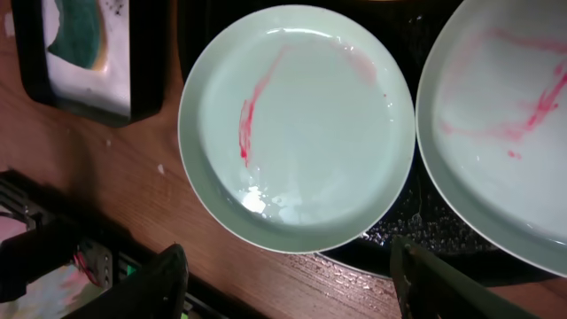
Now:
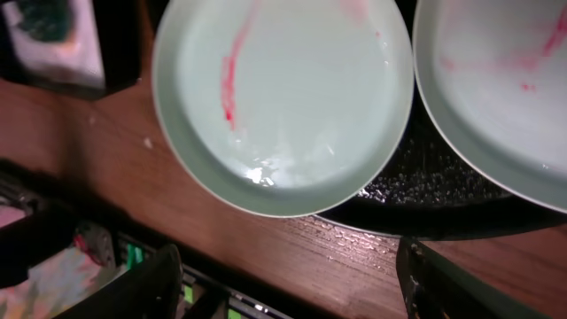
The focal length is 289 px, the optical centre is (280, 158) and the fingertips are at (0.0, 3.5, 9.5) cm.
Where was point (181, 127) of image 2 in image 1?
[198, 159]
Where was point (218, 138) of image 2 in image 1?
[231, 173]
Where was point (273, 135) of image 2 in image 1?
[284, 175]
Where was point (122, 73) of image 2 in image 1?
[146, 104]
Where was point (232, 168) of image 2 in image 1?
[242, 202]
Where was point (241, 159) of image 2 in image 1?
[251, 194]
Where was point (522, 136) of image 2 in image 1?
[508, 197]
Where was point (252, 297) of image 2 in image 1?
out of view
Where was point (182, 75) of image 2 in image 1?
[204, 113]
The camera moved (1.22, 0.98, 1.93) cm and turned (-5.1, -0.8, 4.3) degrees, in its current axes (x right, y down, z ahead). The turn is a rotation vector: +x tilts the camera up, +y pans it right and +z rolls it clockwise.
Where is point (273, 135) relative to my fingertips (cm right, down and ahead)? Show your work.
Match in image 1: (284, 175)
Lens distortion: small
Corrected for the turn = (284, 175) rotated by (5.1, 0.8, -4.3) degrees = (288, 149)
Shift in x = 288 − 273 = 15 px
Pixels from centre = 288 − 280 = 8 px
Depth = (focal length × move right − pixels from centre × move ahead) / shift = (289 × 1.22 − 8 × 1.93) / 15 = (352.58 − 15.44) / 15 = 337.14 / 15 = 22.5 cm
Right of the camera = (x − centre x) × depth / focal length = (273 − 280) × 22.5 / 289 = -0.5 cm
Down from the camera = (y − centre y) × depth / focal length = (135 − 158) × 22.5 / 289 = -1.8 cm
Offset = (right, down, depth) − fingertips = (-0.5, -1.8, 22.5) − (0.0, 3.5, 9.5) = (-0.5, -5.3, 13.0) cm
Between the fingers? no
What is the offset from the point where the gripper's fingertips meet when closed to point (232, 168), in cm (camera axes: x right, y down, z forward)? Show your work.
Match in image 1: (242, 202)
Lens distortion: small
Corrected for the turn = (242, 202) rotated by (5.1, 0.8, -4.3) degrees = (249, 178)
Shift in x = 249 − 232 = 17 px
Pixels from centre = 249 − 280 = -31 px
Depth = (focal length × move right − pixels from centre × move ahead) / shift = (289 × 1.22 − (-31) × 1.93) / 17 = (352.58 − (-59.83)) / 17 = 412.41 / 17 = 24.3 cm
Right of the camera = (x − centre x) × depth / focal length = (232 − 280) × 24.3 / 289 = -4.0 cm
Down from the camera = (y − centre y) × depth / focal length = (168 − 158) × 24.3 / 289 = 0.8 cm
Offset = (right, down, depth) − fingertips = (-4.0, 0.8, 24.3) − (0.0, 3.5, 9.5) = (-4.0, -2.7, 14.8) cm
Between the fingers? no
